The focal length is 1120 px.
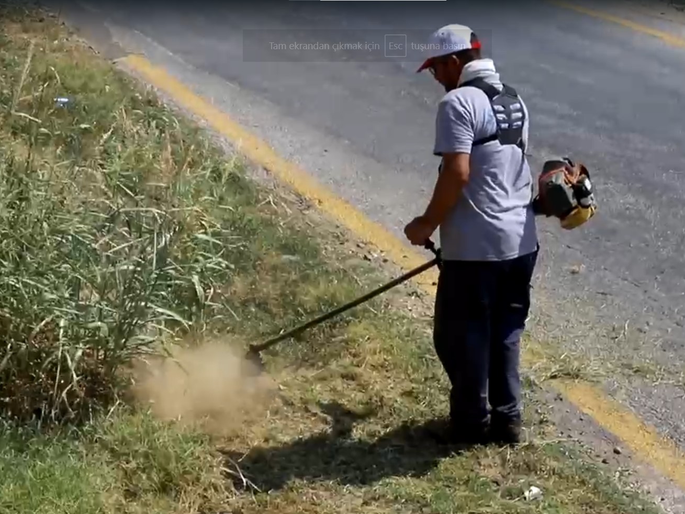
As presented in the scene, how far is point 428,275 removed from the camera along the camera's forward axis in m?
5.17

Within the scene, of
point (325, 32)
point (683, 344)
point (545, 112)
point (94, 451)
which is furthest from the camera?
point (325, 32)

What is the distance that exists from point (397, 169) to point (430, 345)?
2.29 metres

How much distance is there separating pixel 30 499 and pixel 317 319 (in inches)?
54.1

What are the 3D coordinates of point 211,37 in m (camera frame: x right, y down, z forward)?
(-1.09, -1.83, 9.35)

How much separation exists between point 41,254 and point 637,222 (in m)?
3.28

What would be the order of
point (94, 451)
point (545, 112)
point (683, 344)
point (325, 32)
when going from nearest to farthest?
point (94, 451) < point (683, 344) < point (545, 112) < point (325, 32)

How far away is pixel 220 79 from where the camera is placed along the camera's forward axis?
809 centimetres

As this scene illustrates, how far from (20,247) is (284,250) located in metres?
1.54

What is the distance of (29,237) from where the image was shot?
3.83 metres

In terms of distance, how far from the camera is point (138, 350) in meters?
3.78

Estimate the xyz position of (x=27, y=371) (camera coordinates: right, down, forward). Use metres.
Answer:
(-1.03, 0.37, 3.67)

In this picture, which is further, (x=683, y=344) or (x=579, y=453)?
(x=683, y=344)

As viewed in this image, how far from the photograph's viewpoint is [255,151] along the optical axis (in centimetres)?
662

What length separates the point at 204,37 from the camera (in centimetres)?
934

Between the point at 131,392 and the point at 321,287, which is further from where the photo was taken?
the point at 321,287

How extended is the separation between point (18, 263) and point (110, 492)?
0.89 metres

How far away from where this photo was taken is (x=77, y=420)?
3.66m

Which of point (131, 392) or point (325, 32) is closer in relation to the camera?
point (131, 392)

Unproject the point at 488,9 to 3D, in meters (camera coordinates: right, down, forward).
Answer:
(1.47, -2.49, 11.20)

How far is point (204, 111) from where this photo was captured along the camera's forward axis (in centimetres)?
725

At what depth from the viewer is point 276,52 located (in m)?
9.01

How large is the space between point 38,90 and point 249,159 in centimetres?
122
